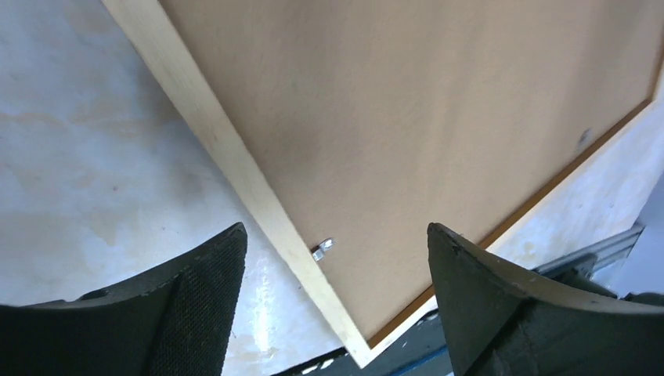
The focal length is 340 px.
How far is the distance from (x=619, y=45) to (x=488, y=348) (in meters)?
0.374

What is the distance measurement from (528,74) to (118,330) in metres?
0.302

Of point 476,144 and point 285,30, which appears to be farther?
point 476,144

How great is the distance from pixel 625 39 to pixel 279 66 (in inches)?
14.02

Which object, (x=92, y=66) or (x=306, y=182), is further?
(x=306, y=182)

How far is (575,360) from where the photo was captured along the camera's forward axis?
0.060 metres

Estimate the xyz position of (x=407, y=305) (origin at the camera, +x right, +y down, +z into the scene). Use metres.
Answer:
(0.064, 0.108, 0.311)

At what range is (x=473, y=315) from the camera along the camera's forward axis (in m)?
0.100

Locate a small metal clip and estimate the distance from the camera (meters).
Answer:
[322, 249], 0.224 meters

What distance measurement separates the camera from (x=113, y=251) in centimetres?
15.5

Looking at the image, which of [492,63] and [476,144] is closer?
[492,63]

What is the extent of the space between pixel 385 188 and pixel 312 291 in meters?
0.088

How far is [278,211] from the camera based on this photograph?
0.193 m

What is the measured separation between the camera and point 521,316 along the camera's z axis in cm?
7.5

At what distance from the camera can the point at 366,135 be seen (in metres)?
0.204

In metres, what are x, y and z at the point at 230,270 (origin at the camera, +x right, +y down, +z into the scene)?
(-0.039, 0.030, 0.124)

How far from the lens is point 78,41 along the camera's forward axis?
0.119m

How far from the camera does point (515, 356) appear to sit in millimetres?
78
